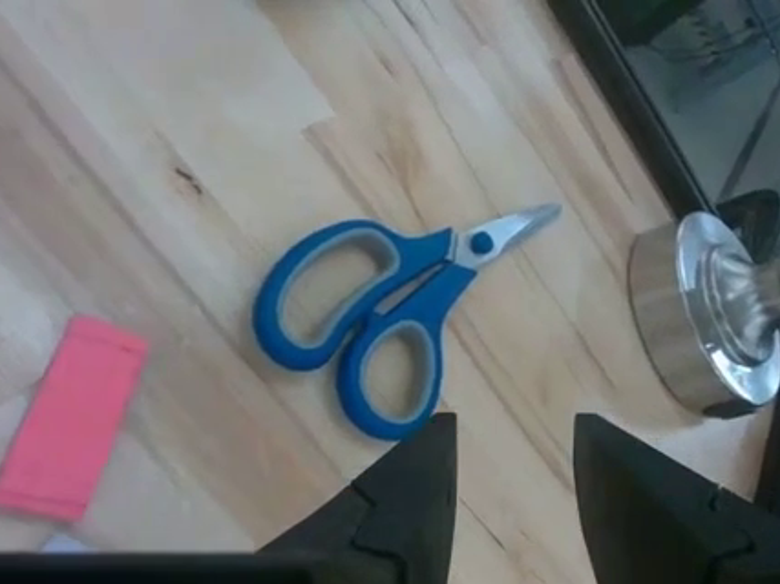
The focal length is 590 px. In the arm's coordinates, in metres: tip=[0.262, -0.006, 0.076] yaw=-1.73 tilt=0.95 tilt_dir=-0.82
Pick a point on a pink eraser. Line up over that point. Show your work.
Pink eraser: pixel (66, 418)
Where the gripper would land: (281, 473)
Error right in the image ≈ -0.059 m
Error up in the image ≈ 0.009 m
Image right, in the arm's axes = (cos(yaw), sin(yaw)) = (cos(-1.73), sin(-1.73)) = (-0.159, -0.987)
Image up, in the arm's axes = (-sin(yaw), cos(yaw)) = (0.987, -0.159)
Move = error right * image right + error up * image up = -0.059 * (-0.159, -0.987) + 0.009 * (0.987, -0.159) = (0.018, 0.057) m
Goal = tip + move = (0.262, -0.006) + (0.018, 0.057) = (0.280, 0.051) m
Length of the move = sqrt(0.018^2 + 0.057^2) = 0.060 m
Lined up already (within 0.02 m)? 0.060 >= 0.02, so no
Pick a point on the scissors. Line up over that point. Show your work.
Scissors: pixel (377, 320)
Where the gripper would land: (281, 473)
Error right in the image ≈ 0.025 m
Error up in the image ≈ 0.054 m
Image right, in the arm's axes = (cos(yaw), sin(yaw)) = (cos(-1.73), sin(-1.73)) = (-0.159, -0.987)
Image up, in the arm's axes = (-sin(yaw), cos(yaw)) = (0.987, -0.159)
Move = error right * image right + error up * image up = 0.025 * (-0.159, -0.987) + 0.054 * (0.987, -0.159) = (0.049, -0.033) m
Goal = tip + move = (0.262, -0.006) + (0.049, -0.033) = (0.311, -0.039) m
Length of the move = sqrt(0.049^2 + (-0.033)^2) = 0.059 m
Lined up already (within 0.02 m)? 0.059 >= 0.02, so no
